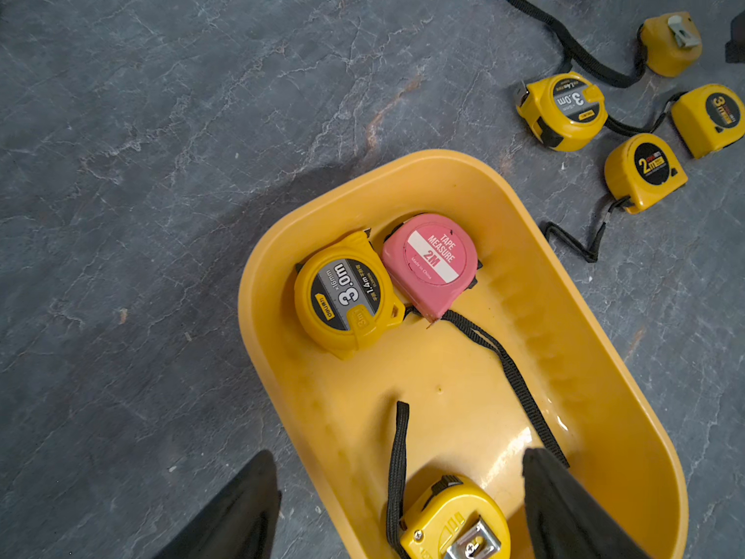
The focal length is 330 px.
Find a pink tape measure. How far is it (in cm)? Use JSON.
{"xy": [429, 252], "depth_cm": 21.7}
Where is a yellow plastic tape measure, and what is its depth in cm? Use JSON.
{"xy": [348, 305], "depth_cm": 19.1}
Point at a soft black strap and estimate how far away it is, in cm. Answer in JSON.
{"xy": [478, 336], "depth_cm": 23.2}
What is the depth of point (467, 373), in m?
0.227
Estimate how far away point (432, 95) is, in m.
0.278
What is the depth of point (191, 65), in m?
0.242
